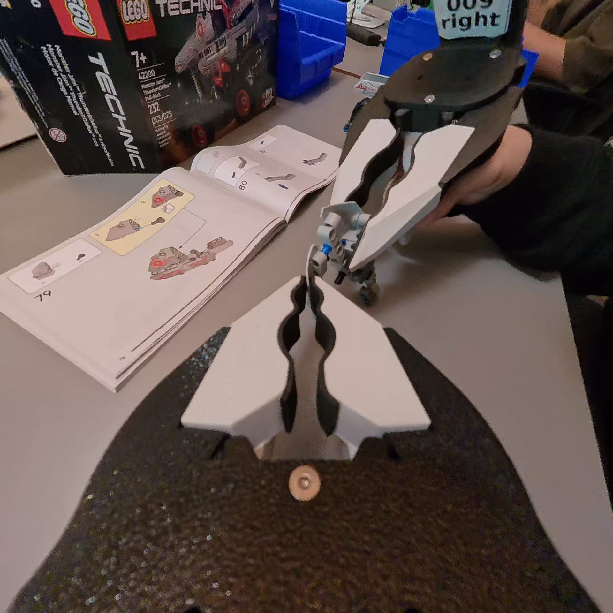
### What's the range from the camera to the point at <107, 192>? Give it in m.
0.251

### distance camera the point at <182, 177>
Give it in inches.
10.0

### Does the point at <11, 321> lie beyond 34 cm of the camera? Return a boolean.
false

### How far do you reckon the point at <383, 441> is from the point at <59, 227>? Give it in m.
0.294

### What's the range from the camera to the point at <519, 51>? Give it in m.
0.147

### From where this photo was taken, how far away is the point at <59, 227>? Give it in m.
0.219

